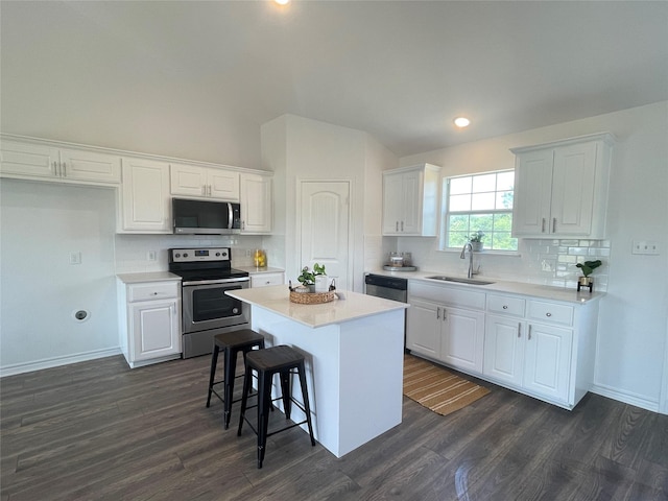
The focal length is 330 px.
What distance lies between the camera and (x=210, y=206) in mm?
3877

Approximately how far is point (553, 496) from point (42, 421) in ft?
11.1

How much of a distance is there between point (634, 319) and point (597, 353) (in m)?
0.42

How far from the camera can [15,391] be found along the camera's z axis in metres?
2.82

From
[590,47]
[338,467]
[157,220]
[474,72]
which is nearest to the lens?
[338,467]

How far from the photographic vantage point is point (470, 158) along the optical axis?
3.93 meters

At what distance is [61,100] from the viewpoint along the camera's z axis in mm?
3182

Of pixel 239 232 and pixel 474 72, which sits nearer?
pixel 474 72

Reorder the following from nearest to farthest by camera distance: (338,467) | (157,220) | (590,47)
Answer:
(338,467) < (590,47) < (157,220)

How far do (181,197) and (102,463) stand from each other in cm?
258

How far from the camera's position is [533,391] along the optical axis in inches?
111

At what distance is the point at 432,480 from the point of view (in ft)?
6.20

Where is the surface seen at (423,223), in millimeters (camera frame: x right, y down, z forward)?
(1099, -328, 4055)

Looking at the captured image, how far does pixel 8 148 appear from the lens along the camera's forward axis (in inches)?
110

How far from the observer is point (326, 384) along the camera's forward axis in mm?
2113

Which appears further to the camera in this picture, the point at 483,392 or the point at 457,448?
the point at 483,392

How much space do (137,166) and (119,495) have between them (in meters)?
2.88

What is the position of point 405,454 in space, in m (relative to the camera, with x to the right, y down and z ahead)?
(0.46, 1.30, 2.10)

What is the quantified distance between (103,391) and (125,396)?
241 mm

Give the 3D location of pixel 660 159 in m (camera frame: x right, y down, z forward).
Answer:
(2.65, -0.74, 2.67)

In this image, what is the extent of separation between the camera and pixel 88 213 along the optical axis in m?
3.46

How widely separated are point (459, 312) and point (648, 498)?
5.67 ft

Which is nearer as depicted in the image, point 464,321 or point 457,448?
point 457,448
